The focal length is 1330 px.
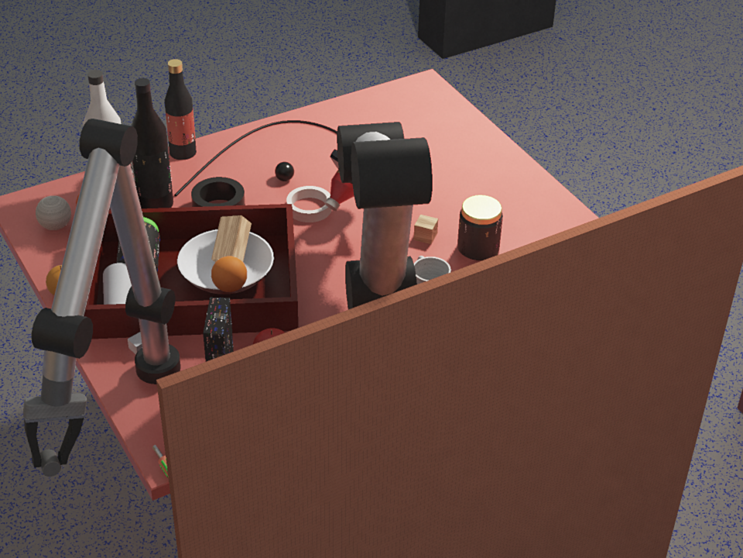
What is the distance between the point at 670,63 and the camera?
4956 mm

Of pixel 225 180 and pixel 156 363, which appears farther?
pixel 225 180

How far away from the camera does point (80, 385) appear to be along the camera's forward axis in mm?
3633

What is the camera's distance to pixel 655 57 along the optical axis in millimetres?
4987

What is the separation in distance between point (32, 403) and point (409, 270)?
72.5 centimetres

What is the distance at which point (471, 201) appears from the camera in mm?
2674

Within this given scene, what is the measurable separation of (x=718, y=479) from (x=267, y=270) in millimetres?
1472

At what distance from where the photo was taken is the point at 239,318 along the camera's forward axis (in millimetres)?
2503

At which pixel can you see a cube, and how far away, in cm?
[426,229], 272.0 cm

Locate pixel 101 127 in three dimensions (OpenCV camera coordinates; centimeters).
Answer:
(-40.9, -22.9, 201.4)

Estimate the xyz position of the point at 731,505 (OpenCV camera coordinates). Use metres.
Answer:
(0.909, 0.571, 3.352)

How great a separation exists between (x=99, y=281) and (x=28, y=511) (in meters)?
0.934

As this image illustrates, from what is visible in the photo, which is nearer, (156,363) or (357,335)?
(357,335)

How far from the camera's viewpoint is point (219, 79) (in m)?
4.820

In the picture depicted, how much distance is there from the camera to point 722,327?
100.90 inches

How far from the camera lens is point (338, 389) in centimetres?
208.1

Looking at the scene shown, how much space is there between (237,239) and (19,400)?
1.251 m

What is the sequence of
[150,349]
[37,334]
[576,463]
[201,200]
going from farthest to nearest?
[201,200] → [576,463] → [150,349] → [37,334]
